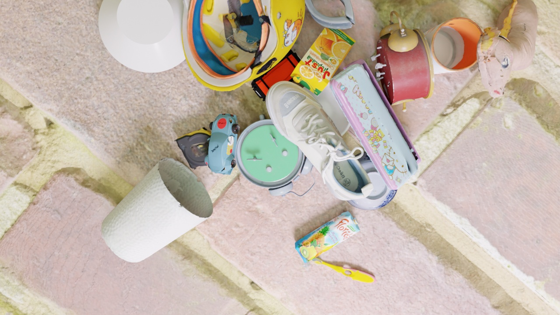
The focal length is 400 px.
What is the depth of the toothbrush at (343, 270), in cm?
78.9
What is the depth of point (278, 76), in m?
0.695
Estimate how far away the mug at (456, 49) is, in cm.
67.7
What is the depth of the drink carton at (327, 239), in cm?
76.7
